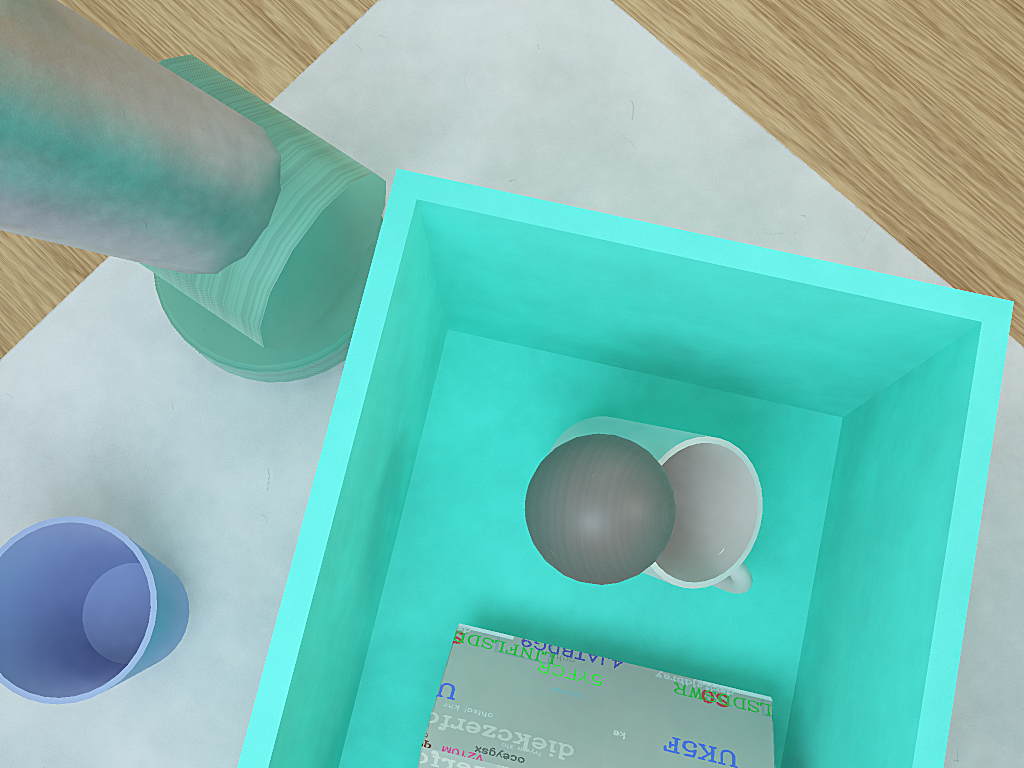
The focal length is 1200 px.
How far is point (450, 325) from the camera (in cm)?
70.3
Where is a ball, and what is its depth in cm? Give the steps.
Pixel: (600, 509)
Opposite edges: (525, 509), (675, 509)
Size in pixels = 675 − 525 = 150 px
True size ≈ 6.5 cm
Distance = focal length × true size ÷ size in pixels = 1200 × 6.5 ÷ 150 = 52.0 cm
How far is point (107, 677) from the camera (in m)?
0.628
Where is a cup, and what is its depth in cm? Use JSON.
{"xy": [83, 610], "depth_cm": 68.1}
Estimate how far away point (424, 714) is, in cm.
66.9
